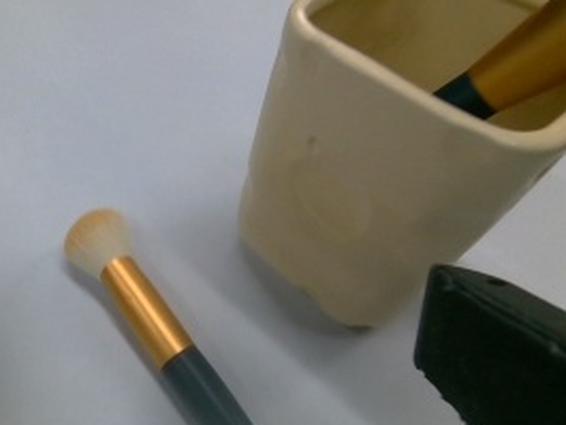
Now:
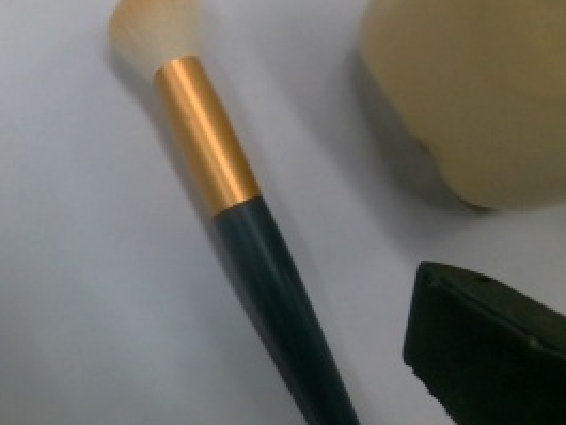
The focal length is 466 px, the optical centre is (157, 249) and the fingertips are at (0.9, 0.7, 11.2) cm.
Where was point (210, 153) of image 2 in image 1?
[150, 319]
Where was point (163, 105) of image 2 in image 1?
[110, 293]
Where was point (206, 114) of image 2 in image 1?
[142, 293]
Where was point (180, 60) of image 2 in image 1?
[118, 259]
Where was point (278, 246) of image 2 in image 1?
[213, 378]
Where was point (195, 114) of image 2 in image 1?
[134, 294]
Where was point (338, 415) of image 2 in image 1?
out of view
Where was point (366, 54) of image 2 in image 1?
[246, 238]
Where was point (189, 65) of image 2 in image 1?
[124, 262]
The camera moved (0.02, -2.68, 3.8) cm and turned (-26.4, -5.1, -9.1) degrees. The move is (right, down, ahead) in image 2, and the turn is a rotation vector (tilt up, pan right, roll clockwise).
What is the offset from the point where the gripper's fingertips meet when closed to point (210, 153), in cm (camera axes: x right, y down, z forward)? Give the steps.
Match in image 1: (150, 319)
Lens distortion: small
With the camera's turn undone = (150, 319) rotated by (26.4, 5.1, 9.1) degrees = (199, 101)
Disparity in y = 101 - 153 = -52 px
Pixels from centre = 101 - 249 = -148 px
Depth = (focal length · move down - pixels from centre · move ahead) / disparity = (466 · (-2.68) - (-148) · 3.8) / (-52) = (-1248.88 - (-562.4)) / (-52) = -686.48 / (-52) = 13.2 cm
Right of the camera = (x - centre x) · depth / focal length = (210 - 157) · 13.2 / 466 = 1.5 cm
Down from the camera = (y - centre y) · depth / focal length = (153 - 249) · 13.2 / 466 = -2.7 cm
From the fingertips = (right, down, depth) - fingertips = (1.5, -2.7, 13.2) - (0.9, 0.7, 11.2) = (0.6, -3.4, 2.0) cm
Is that point where the fingertips would close? no
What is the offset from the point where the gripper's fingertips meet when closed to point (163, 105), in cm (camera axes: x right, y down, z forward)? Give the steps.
Match in image 1: (110, 293)
Lens distortion: small
With the camera's turn undone = (110, 293) rotated by (26.4, 5.1, 9.1) degrees = (162, 66)
Disparity in y = 66 - 105 = -39 px
Pixels from centre = 66 - 249 = -183 px
Depth = (focal length · move down - pixels from centre · move ahead) / disparity = (466 · (-2.68) - (-183) · 3.8) / (-39) = (-1248.88 - (-695.4)) / (-39) = -553.48 / (-39) = 14.2 cm
Right of the camera = (x - centre x) · depth / focal length = (163 - 157) · 14.2 / 466 = 0.2 cm
Down from the camera = (y - centre y) · depth / focal length = (105 - 249) · 14.2 / 466 = -4.4 cm
From the fingertips = (right, down, depth) - fingertips = (0.2, -4.4, 14.2) - (0.9, 0.7, 11.2) = (-0.7, -5.1, 3.0) cm
Is that point where the fingertips would close? no
